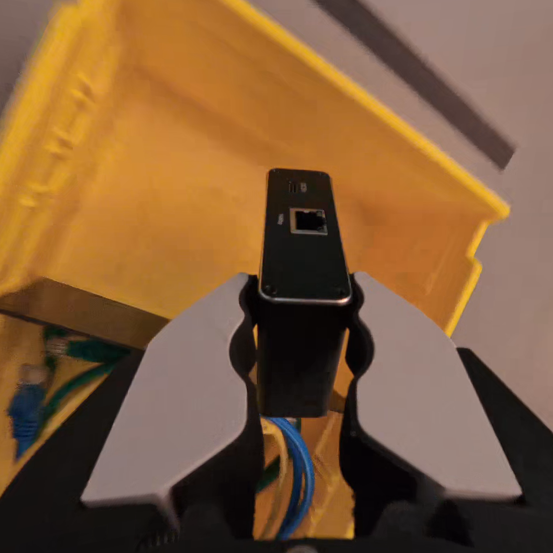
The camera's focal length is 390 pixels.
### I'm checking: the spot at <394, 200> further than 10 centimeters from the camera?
yes

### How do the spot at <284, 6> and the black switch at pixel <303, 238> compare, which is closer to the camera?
the black switch at pixel <303, 238>

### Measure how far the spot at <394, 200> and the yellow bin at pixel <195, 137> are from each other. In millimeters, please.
131 millimeters

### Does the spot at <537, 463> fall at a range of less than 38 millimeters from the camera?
no

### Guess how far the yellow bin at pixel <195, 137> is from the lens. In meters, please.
0.249 meters

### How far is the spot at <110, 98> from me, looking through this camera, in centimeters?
20.7 centimeters

